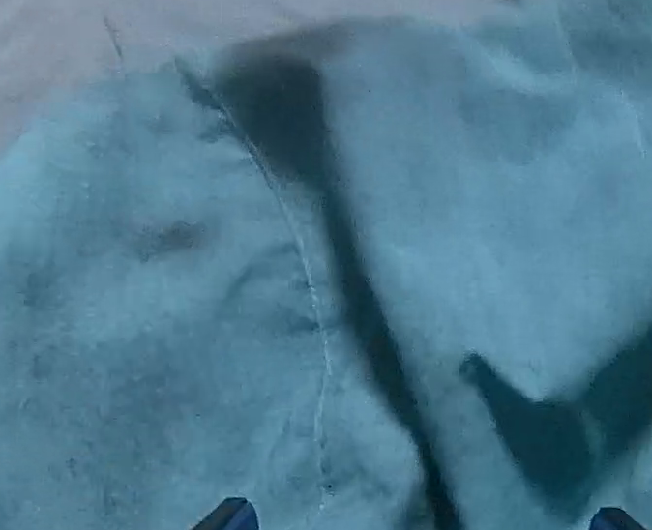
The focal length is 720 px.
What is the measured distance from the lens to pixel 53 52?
17.91 inches

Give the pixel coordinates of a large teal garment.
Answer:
(230, 321)

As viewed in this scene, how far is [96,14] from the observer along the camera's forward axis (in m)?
0.52

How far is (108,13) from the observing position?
0.51 metres

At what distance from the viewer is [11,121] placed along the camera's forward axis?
37.4 cm

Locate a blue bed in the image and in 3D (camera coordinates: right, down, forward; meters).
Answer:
[17,21], at (-0.258, -0.205, 0.534)
